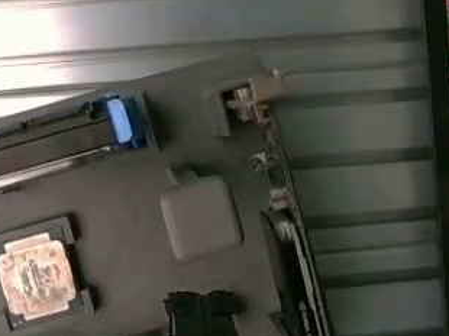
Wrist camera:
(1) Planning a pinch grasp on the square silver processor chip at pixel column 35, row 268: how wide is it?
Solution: The physical width of the square silver processor chip at pixel column 35, row 268 comes out to 4 cm.
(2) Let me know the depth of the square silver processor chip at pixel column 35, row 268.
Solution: The photo places the square silver processor chip at pixel column 35, row 268 at a depth of 35 cm.
